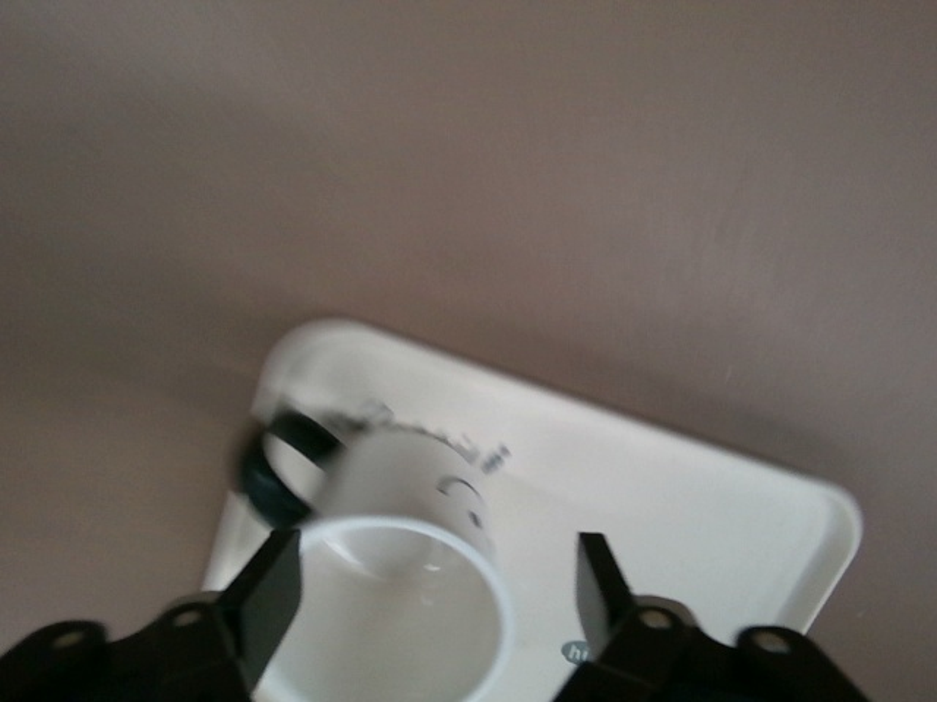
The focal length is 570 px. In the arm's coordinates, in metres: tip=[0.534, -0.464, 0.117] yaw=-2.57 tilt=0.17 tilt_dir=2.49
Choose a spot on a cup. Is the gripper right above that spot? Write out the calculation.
Cup: at (404, 617)
Where the gripper would land: (437, 441)
Error right in the image ≈ -0.016 m
Error up in the image ≈ -0.069 m
Image right, in the arm's axes = (cos(yaw), sin(yaw)) = (cos(-2.57), sin(-2.57)) = (-0.841, -0.541)
Image up, in the arm's axes = (-sin(yaw), cos(yaw)) = (0.541, -0.841)
Move = error right × image right + error up × image up = -0.016 × (-0.841, -0.541) + (-0.069) × (0.541, -0.841) = (-0.024, 0.067) m
Target = tip + move = (0.534, -0.464) + (-0.024, 0.067) = (0.510, -0.397) m
Length of the move = √((-0.024)² + 0.067²) = 0.071 m
Lined up (within 0.02 m)? 0.071 ≥ 0.02, so no
